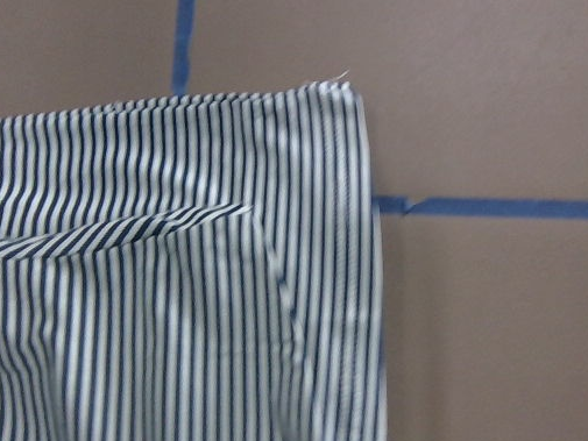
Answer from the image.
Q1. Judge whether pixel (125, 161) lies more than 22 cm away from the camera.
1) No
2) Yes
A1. 2

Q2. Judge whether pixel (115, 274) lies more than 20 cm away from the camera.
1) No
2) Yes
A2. 2

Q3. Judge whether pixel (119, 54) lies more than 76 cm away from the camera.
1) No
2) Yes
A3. 1

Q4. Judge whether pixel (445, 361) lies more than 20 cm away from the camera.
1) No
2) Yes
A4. 2

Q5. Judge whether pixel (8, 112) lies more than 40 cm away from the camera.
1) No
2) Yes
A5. 1

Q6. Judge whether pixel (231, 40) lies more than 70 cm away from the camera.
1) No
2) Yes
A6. 1

